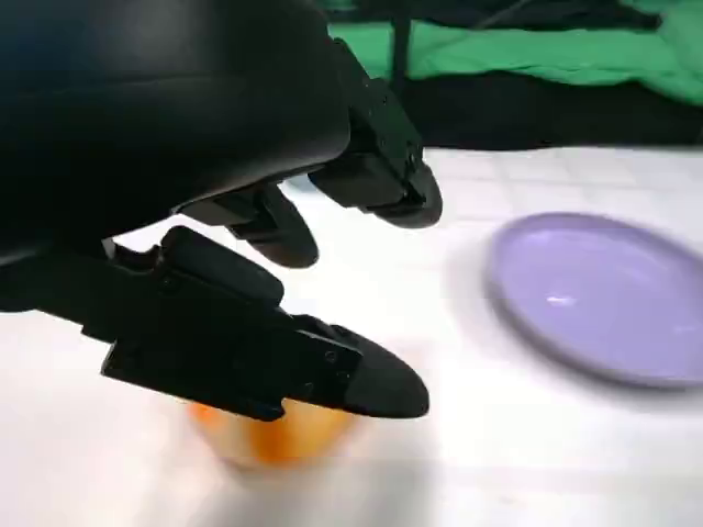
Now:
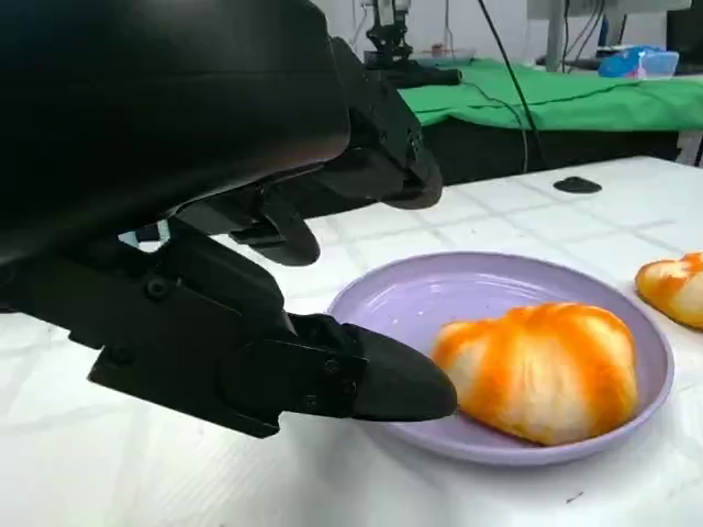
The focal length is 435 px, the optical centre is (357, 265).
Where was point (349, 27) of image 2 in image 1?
out of view
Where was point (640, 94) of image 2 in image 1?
out of view
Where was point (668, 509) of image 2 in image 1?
[680, 437]
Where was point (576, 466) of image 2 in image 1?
[627, 394]
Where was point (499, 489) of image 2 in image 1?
[570, 387]
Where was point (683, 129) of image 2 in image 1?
out of view
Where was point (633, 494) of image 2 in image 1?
[660, 421]
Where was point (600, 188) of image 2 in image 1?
out of view
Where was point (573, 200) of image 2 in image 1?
out of view
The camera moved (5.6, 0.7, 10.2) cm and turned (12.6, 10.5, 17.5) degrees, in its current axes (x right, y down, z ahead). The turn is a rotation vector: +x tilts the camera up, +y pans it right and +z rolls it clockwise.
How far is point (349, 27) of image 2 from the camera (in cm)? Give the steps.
Match in image 1: out of view, so can't triangulate
Depth ≈ 144.8 cm
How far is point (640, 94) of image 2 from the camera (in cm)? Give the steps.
Match in image 1: out of view, so can't triangulate
Depth ≈ 61.2 cm
